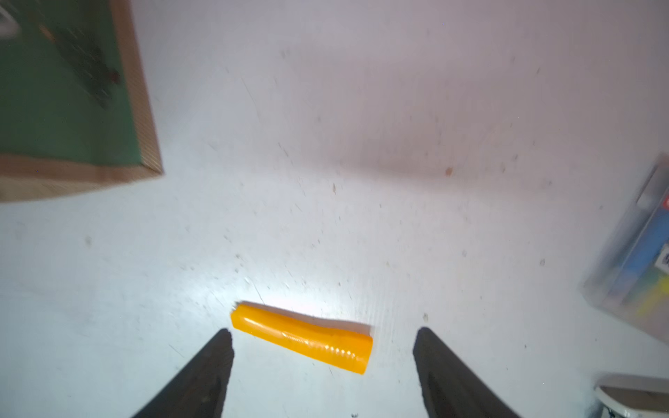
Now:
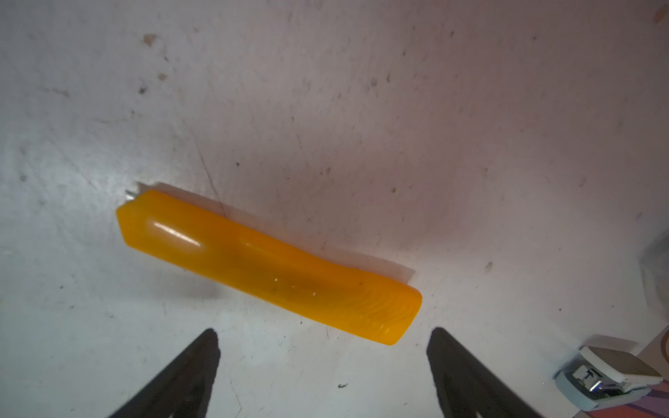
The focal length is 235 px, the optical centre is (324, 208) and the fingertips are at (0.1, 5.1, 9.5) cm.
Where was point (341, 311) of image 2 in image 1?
[325, 351]
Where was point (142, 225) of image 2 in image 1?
[238, 319]
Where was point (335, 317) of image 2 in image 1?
[323, 355]
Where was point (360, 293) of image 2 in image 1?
[331, 339]
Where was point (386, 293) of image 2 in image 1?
[347, 338]
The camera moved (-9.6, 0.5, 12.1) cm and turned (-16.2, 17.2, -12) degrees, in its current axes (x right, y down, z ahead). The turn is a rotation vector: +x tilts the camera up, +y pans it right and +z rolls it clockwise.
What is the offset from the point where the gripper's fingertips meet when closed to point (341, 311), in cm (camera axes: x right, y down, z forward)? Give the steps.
In image 1: (325, 351)
Lens distortion: small
With the camera's turn undone = (325, 351) rotated by (16.2, -17.2, 12) degrees = (235, 267)
Parallax in x = 235 - 341 = -106 px
Pixels from centre = 235 - 324 = -89 px
Depth = (focal length * move right - pixels from centre * move ahead) / parallax = (235 * (-9.6) - (-89) * 12.1) / (-106) = (-2256 - (-1076.9)) / (-106) = -1179.1 / (-106) = 11.1 cm
Right of the camera ~ 0.8 cm
Down from the camera ~ 4.6 cm
From the fingertips = (right, down, depth) - fingertips = (0.8, 4.6, 11.1) - (0.1, 5.1, 9.5) = (0.7, -0.5, 1.6) cm
If I closed now, would that point be between the fingertips? no
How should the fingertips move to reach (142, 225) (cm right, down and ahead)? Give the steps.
In image 1: (238, 319)
Lens distortion: small
With the camera's turn undone = (238, 319) rotated by (16.2, -17.2, 12) degrees = (140, 229)
Parallax in y = 229 - 225 = 4 px, too small to triangulate
Depth by eye ~ 8.5 cm
Right of the camera = (x - centre x) * depth / focal length = (142 - 324) * 8.5 / 235 = -6.6 cm
Down from the camera = (y - centre y) * depth / focal length = (225 - 208) * 8.5 / 235 = 0.6 cm
From the fingertips = (right, down, depth) - fingertips = (-6.6, 0.6, 8.5) - (0.1, 5.1, 9.5) = (-6.7, -4.5, -1.0) cm
If I closed now, would that point be between the fingertips? no
